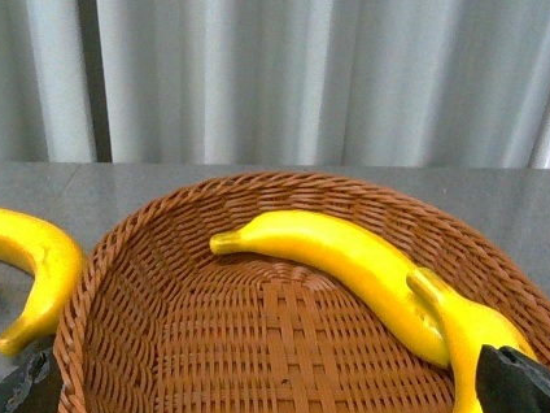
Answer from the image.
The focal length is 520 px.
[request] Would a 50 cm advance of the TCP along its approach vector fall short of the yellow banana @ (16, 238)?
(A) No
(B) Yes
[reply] (A)
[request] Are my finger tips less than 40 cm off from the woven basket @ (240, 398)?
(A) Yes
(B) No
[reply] (A)
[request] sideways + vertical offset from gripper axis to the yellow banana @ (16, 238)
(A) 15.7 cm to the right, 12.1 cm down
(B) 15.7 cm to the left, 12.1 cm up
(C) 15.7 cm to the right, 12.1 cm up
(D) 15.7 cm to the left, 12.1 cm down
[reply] (D)
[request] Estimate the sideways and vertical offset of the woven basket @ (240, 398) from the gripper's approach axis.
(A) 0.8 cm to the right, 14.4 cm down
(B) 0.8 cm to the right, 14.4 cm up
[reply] (A)
